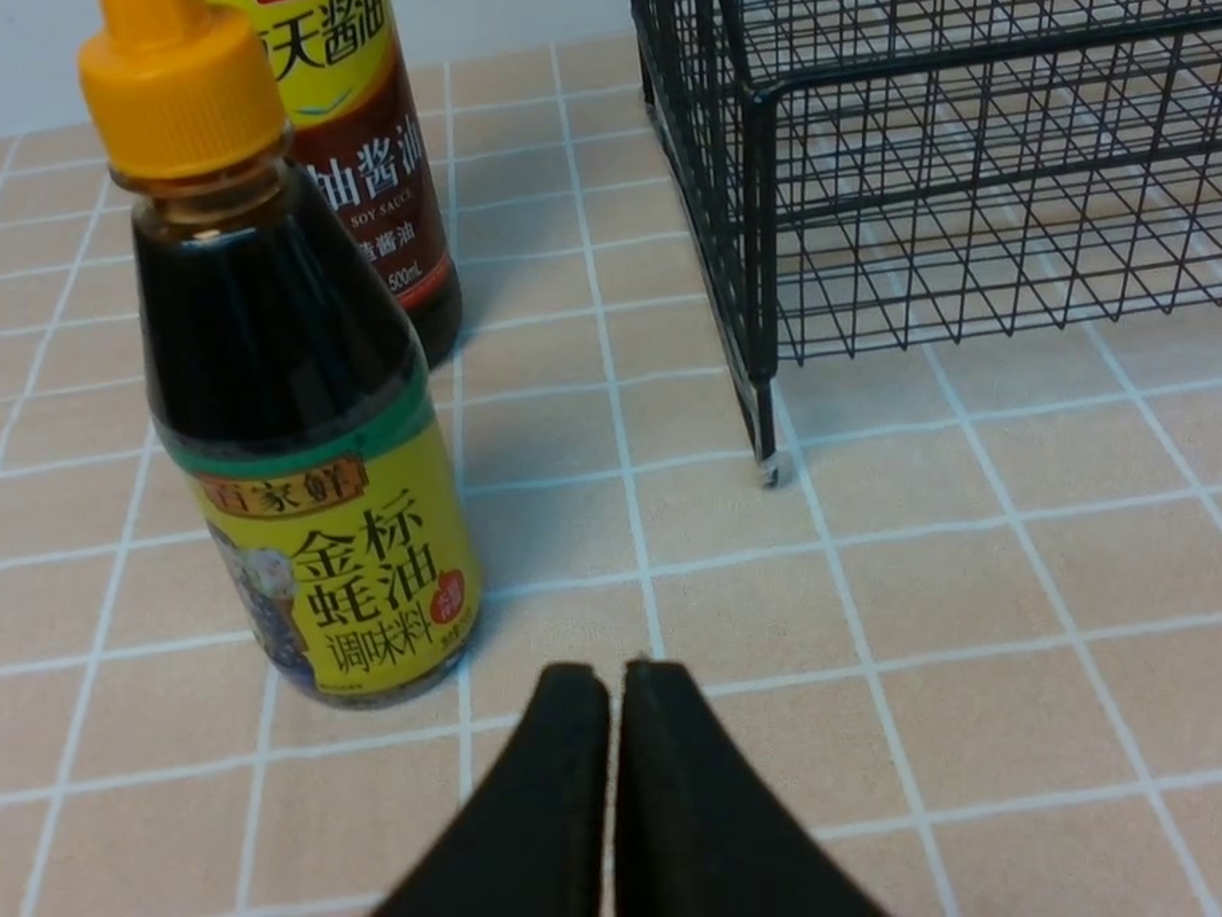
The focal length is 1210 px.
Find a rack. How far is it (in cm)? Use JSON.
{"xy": [1008, 142], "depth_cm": 42.3}
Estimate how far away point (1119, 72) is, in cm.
46.0
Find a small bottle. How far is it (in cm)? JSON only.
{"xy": [283, 352], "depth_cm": 21.7}
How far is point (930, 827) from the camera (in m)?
0.25
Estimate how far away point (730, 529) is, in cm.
31.3
